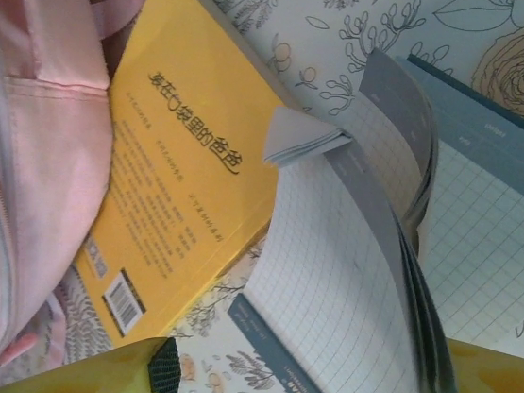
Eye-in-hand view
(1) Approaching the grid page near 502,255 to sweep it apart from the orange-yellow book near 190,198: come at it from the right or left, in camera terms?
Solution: left
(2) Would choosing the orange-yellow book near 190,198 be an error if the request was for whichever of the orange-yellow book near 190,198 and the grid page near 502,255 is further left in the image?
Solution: no
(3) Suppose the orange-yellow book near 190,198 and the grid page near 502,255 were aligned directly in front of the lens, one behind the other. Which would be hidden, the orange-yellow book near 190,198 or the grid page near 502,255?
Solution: the orange-yellow book
